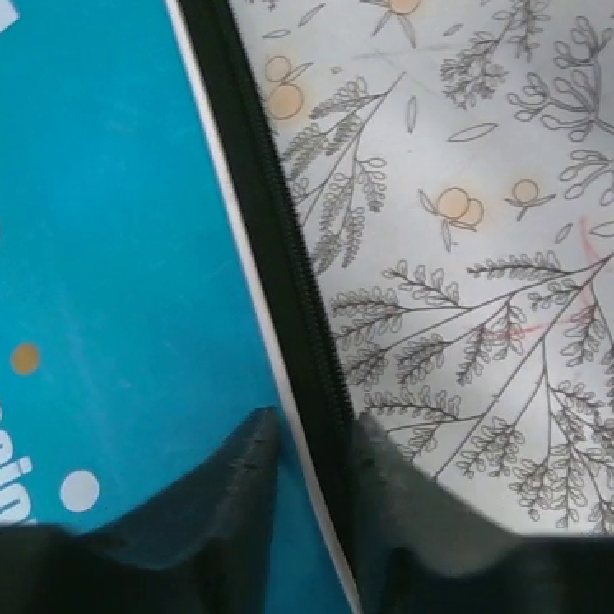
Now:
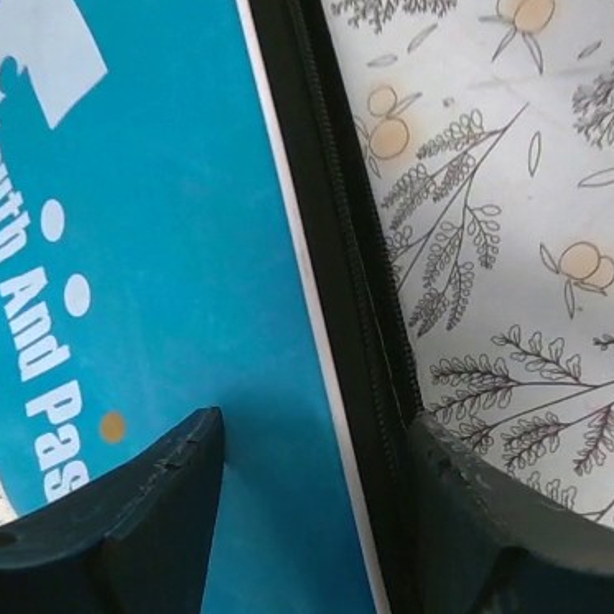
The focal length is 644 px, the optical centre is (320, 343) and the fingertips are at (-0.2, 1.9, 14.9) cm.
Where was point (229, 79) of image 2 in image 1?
[149, 29]
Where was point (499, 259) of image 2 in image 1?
[386, 204]
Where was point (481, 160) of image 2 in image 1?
[367, 120]
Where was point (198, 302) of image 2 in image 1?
[119, 232]
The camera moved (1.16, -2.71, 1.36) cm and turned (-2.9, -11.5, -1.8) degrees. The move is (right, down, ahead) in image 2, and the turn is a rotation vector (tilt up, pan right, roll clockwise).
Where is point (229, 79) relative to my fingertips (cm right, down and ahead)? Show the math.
In image 1: (149, 29)
Lens distortion: small
Without the rotation = (149, 29) rotated by (2.9, 11.5, 1.8) degrees = (290, -5)
Disparity in y = -5 - 79 = -84 px
Pixels from centre = -5 - 343 = -348 px
Depth = (focal length * move down - pixels from centre * move ahead) / disparity = (644 * (-2.71) - (-348) * 1.36) / (-84) = (-1745.24 - (-473.28)) / (-84) = -1271.96 / (-84) = 15.1 cm
Right of the camera = (x - centre x) * depth / focal length = (229 - 320) * 15.1 / 644 = -2.1 cm
Down from the camera = (y - centre y) * depth / focal length = (79 - 343) * 15.1 / 644 = -6.2 cm
From the fingertips = (right, down, depth) - fingertips = (-2.1, -6.2, 15.1) - (-0.2, 1.9, 14.9) = (-1.9, -8.1, 0.2) cm
Would the fingertips close on that exact spot? no
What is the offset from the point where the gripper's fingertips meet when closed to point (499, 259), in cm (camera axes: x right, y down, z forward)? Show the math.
In image 1: (386, 204)
Lens distortion: small
Without the rotation = (386, 204) rotated by (2.9, 11.5, 1.8) degrees = (528, 167)
Disparity in y = 167 - 259 = -92 px
Pixels from centre = 167 - 343 = -176 px
Depth = (focal length * move down - pixels from centre * move ahead) / disparity = (644 * (-2.71) - (-176) * 1.36) / (-92) = (-1745.24 - (-239.36)) / (-92) = -1505.88 / (-92) = 16.4 cm
Right of the camera = (x - centre x) * depth / focal length = (499 - 320) * 16.4 / 644 = 4.6 cm
Down from the camera = (y - centre y) * depth / focal length = (259 - 343) * 16.4 / 644 = -2.1 cm
From the fingertips = (right, down, depth) - fingertips = (4.6, -2.1, 16.4) - (-0.2, 1.9, 14.9) = (4.8, -4.0, 1.5) cm
Would the fingertips close on that exact spot? no
